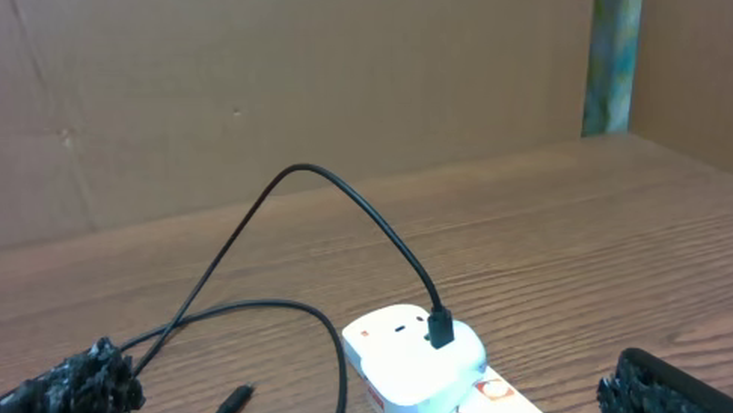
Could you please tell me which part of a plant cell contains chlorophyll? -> The chloroplasts
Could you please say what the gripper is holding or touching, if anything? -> The gripper does not appear to be holding anything.
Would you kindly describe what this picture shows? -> A white plug adapter with a black cable plugged into it sits on a wood-grain surface, with a brown panel behind it and dark gripper tips at the lower edges.
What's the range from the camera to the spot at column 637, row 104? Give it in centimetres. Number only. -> 68.1
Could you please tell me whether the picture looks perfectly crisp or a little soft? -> A little soft
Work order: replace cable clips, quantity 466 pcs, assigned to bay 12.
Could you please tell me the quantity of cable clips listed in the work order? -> 466 pcs
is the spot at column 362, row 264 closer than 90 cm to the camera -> yes
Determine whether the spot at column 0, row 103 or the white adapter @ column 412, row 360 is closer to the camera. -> white adapter @ column 412, row 360
